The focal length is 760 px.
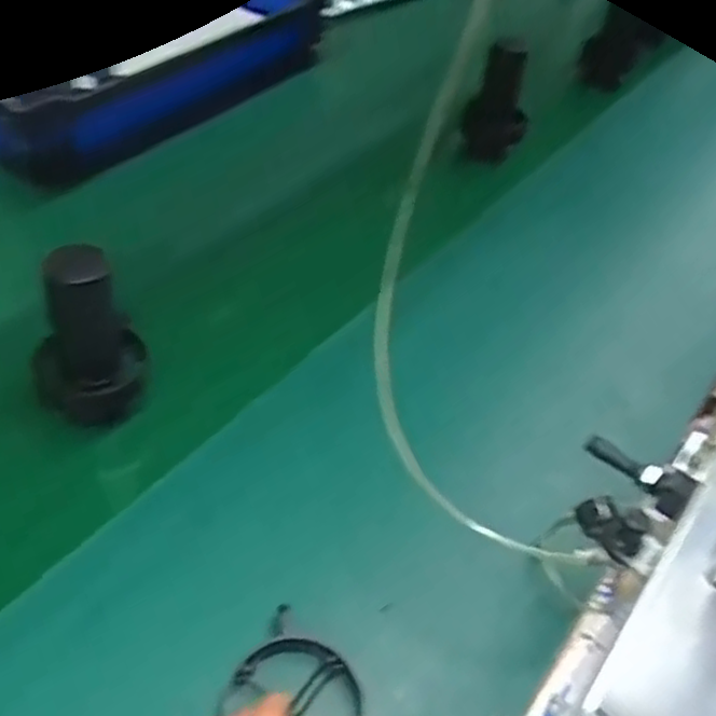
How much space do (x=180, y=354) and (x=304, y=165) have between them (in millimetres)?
257

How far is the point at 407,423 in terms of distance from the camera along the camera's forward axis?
1.13 metres

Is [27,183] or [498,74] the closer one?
[27,183]

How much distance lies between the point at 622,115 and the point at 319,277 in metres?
0.67

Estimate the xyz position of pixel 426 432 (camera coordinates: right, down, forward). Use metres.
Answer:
(0.100, 0.109, 1.114)

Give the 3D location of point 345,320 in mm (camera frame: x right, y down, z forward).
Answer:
(-13, -39, 796)

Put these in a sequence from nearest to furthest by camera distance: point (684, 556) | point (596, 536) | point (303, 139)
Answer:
1. point (684, 556)
2. point (596, 536)
3. point (303, 139)

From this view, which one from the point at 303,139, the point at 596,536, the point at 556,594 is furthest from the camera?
the point at 303,139

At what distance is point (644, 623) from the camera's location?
461 millimetres

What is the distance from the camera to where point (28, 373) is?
0.70 meters

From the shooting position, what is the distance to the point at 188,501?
662 mm

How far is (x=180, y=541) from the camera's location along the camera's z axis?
648 millimetres

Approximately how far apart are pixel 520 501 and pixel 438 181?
1.543 ft

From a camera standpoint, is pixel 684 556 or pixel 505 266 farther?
pixel 505 266

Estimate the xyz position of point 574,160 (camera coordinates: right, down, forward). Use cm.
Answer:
(32.7, -29.9, 115.3)

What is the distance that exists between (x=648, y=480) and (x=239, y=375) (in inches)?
17.68

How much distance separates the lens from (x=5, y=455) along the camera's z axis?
0.68m

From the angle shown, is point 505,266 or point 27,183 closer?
point 27,183

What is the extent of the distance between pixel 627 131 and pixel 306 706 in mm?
964

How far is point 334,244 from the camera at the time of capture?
795 mm

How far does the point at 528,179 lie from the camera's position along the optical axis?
1.13 meters

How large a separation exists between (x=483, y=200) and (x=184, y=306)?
1.568ft

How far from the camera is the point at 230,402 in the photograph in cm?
87.2
